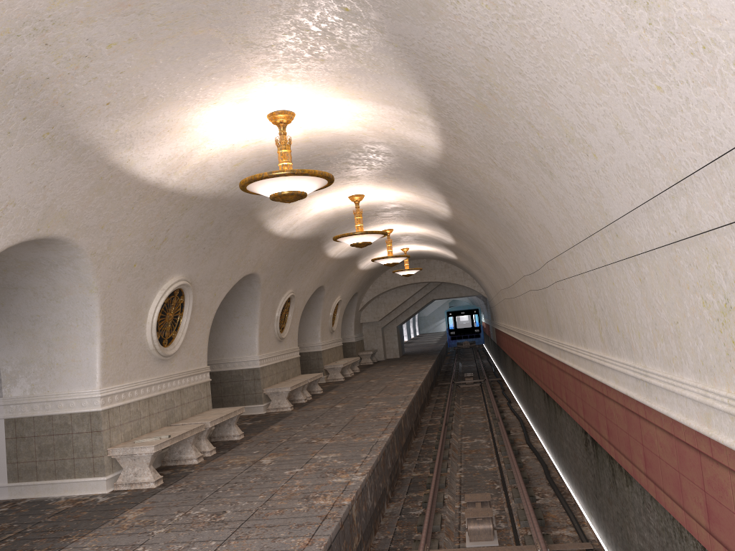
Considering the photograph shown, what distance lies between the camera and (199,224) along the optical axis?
348 inches

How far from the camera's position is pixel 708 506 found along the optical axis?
3.40 m

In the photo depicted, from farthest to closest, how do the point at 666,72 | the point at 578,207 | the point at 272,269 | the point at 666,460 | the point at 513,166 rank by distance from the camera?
the point at 272,269
the point at 513,166
the point at 578,207
the point at 666,460
the point at 666,72

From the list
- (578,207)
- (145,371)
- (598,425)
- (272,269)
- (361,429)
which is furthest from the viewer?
(272,269)

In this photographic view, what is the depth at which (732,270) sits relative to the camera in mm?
2592

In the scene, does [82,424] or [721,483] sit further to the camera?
[82,424]

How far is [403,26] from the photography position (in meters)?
4.16

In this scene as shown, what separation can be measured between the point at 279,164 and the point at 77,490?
462 centimetres

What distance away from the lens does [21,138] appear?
507 centimetres

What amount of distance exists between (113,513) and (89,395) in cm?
162

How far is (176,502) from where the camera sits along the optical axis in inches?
268

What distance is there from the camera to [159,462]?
890 cm

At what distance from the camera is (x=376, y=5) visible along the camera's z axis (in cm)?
401

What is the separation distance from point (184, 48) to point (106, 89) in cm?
76

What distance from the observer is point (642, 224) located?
11.4 feet

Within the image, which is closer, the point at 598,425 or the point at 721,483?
the point at 721,483

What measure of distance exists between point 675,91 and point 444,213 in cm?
958

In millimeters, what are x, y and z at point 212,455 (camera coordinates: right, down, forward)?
(-2263, 2631, 9313)

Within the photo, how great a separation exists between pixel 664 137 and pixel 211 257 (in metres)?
8.21

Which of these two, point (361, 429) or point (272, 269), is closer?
point (361, 429)

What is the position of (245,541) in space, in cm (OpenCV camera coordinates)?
(-102, 222, 531)

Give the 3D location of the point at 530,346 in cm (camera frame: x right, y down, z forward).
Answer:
(310, 135, 1213)

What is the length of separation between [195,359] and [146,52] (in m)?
6.42
